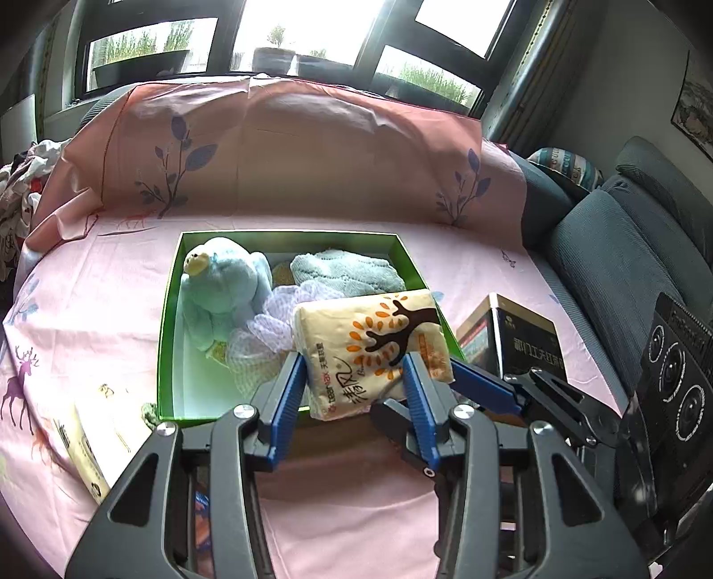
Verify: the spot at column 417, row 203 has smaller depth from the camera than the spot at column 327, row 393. no
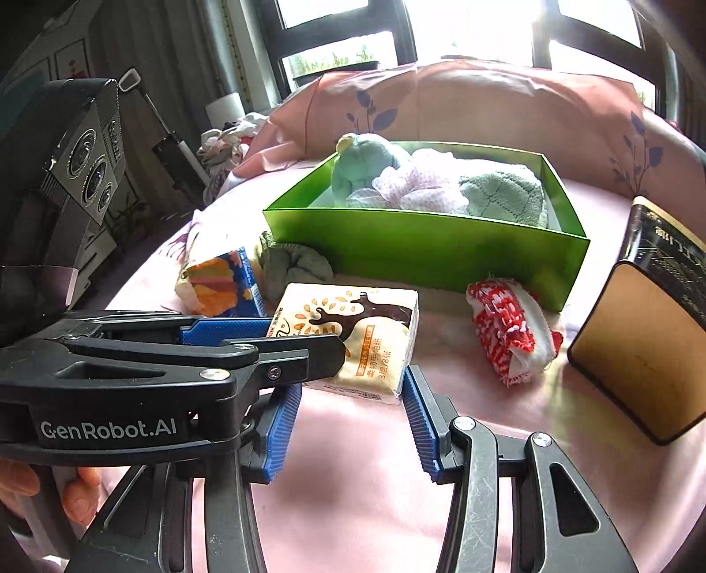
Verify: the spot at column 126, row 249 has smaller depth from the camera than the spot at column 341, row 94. no
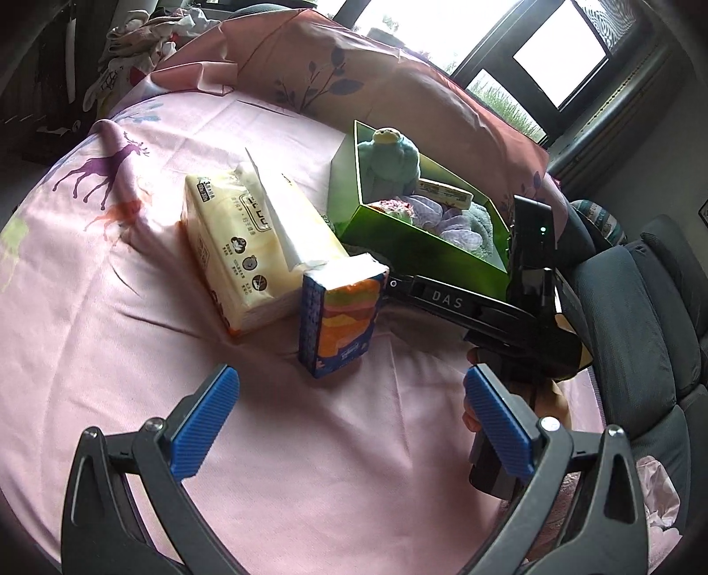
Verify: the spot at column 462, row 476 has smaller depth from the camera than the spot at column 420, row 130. yes
